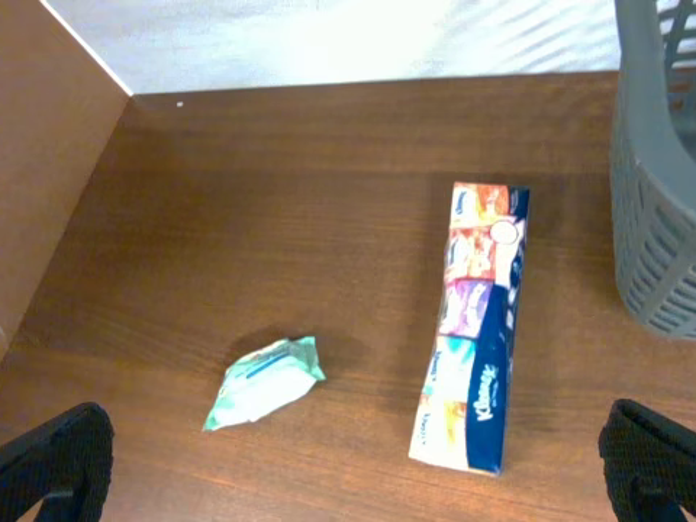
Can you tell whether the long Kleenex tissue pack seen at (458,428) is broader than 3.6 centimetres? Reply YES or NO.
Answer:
YES.
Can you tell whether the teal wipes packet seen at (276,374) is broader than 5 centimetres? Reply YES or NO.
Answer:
YES.
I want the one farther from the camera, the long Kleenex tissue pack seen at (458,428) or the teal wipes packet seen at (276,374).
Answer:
The teal wipes packet is further away.
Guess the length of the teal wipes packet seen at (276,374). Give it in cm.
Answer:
It measures roughly 11.1 centimetres.
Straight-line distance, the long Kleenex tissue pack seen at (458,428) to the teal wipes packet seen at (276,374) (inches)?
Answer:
Best guess: 7.0 inches.
